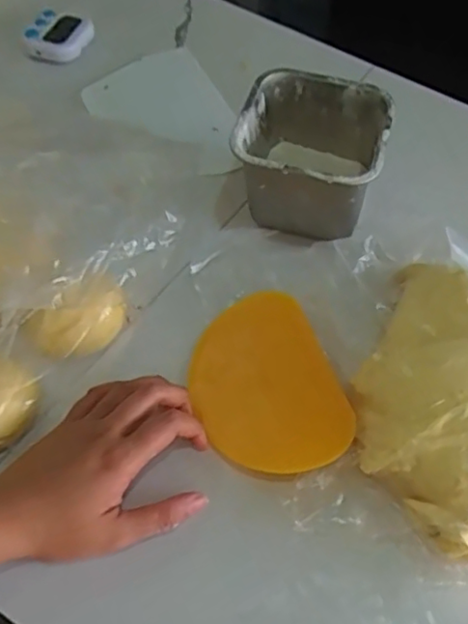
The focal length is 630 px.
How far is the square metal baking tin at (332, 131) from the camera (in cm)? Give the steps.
Edge pixels: (311, 72), (311, 238)
True size ~ 14.0 cm
Size in pixels = 238 - 72 = 166 px
Depth = focal length * true size / size in pixels = 630 * 14.0 / 166 = 53.1 cm
